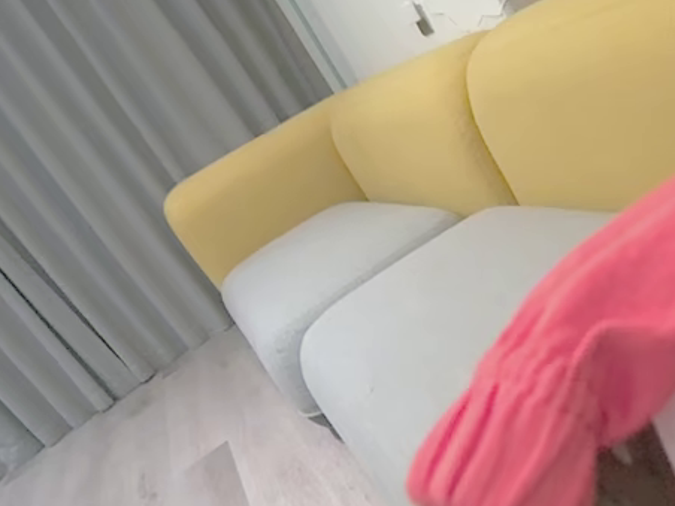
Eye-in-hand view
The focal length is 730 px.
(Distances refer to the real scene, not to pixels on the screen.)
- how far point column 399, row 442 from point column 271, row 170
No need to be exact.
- Straight line: 2.0 m.
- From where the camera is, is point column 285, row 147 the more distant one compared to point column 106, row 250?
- No
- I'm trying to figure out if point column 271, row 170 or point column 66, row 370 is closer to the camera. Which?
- Point column 271, row 170 sits closer.
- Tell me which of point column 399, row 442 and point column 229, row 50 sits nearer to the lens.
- Point column 399, row 442, I think.
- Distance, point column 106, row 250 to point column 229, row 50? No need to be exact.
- Roughly 1.0 m.
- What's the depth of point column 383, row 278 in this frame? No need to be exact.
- Looks like 1.5 m.
